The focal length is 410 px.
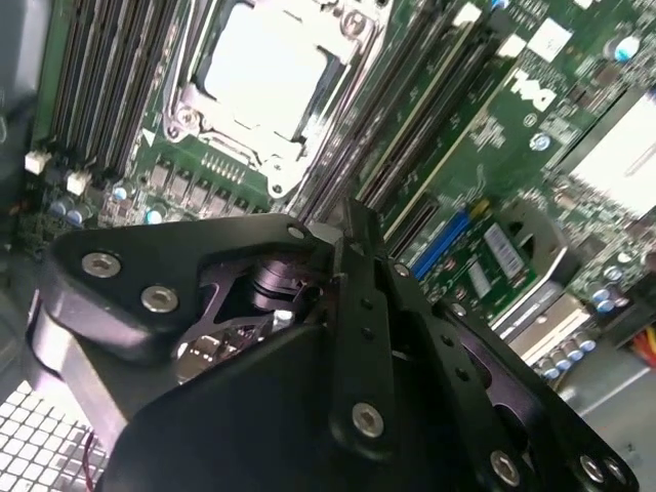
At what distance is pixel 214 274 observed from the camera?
9.3cm

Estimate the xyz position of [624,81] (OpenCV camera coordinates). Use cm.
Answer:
(12.5, -6.8, 16.8)

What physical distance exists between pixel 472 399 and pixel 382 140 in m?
0.131

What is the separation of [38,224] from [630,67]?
0.985 ft

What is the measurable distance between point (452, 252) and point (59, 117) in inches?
7.79

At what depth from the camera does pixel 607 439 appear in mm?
213

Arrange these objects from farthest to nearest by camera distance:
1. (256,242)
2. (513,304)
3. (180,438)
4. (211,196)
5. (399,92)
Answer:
1. (211,196)
2. (399,92)
3. (513,304)
4. (256,242)
5. (180,438)

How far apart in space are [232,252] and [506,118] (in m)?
0.144

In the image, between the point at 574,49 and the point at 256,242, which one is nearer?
the point at 256,242

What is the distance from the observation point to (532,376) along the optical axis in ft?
0.350

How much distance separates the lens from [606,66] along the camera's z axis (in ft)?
0.543

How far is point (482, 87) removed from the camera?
15.5 centimetres

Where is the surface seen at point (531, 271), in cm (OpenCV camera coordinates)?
(7.1, 1.0, 14.1)

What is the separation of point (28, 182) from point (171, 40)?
11.5 cm

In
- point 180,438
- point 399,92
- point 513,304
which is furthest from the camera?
point 399,92

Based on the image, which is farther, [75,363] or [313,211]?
[313,211]

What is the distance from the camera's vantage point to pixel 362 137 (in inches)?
7.33

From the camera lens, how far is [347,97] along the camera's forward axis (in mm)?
177

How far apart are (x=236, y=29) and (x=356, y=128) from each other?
0.064 metres

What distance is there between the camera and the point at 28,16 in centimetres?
16.7

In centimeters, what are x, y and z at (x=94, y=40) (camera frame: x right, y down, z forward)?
(-10.0, -8.7, 17.3)

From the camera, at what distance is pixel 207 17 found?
0.163 m

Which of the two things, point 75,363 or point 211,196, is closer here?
point 75,363
